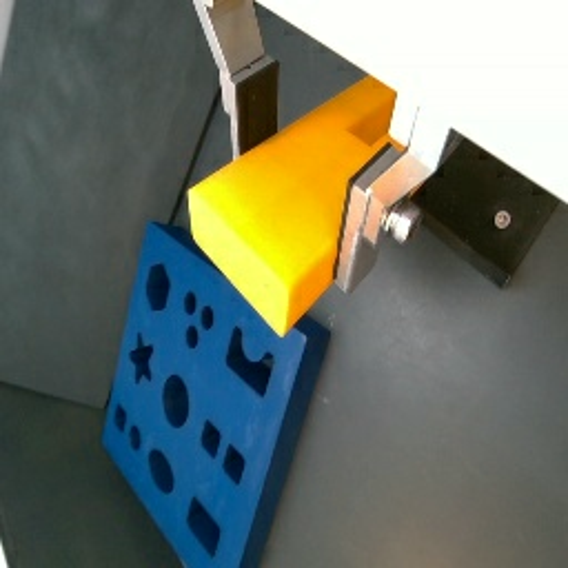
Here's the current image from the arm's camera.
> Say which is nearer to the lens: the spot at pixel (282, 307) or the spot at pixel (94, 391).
Should be the spot at pixel (282, 307).
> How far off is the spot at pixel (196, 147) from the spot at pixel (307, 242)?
roughly 34.0 cm
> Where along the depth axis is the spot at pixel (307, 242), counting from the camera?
About 12.9 cm from the camera.
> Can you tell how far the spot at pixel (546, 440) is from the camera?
Depth: 24.2 cm.
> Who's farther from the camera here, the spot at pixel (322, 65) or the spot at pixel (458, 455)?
The spot at pixel (322, 65).
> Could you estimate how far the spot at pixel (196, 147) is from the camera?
Somewhere near 42.8 cm.
